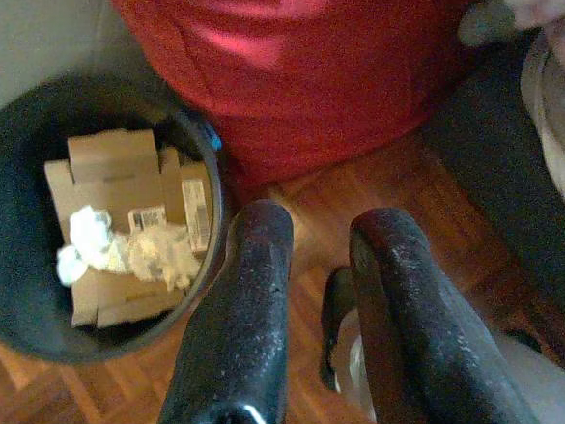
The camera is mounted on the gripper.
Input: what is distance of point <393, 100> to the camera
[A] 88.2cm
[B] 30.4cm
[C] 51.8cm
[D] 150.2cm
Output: [C] 51.8cm
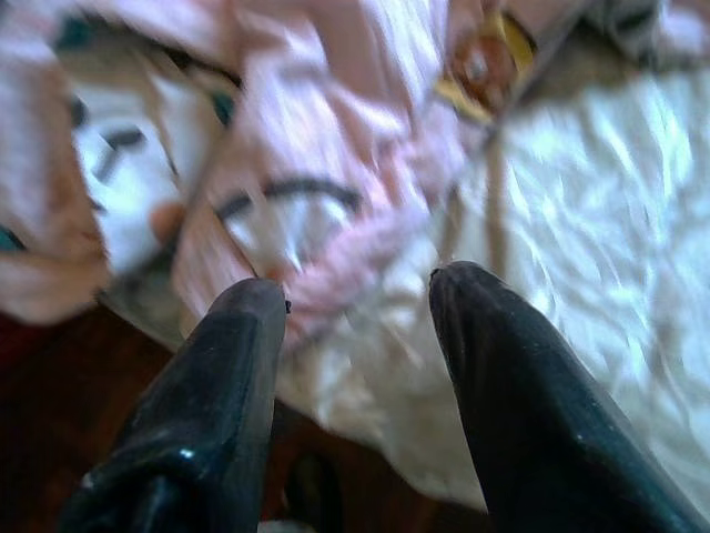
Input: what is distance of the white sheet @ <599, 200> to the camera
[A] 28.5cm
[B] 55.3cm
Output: [A] 28.5cm
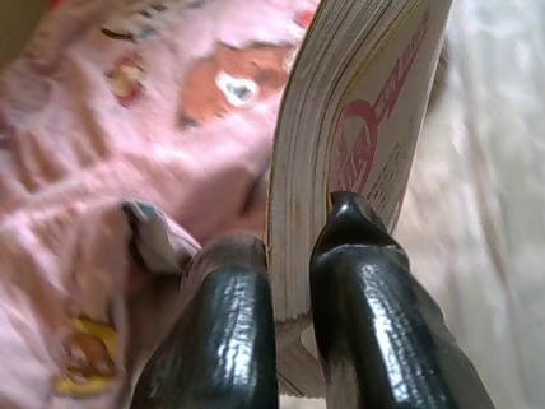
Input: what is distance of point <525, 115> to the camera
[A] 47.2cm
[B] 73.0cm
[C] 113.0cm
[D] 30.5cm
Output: [A] 47.2cm
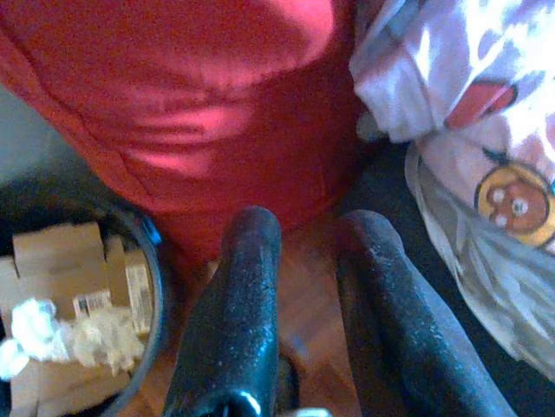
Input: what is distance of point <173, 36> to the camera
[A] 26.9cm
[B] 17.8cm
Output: [B] 17.8cm
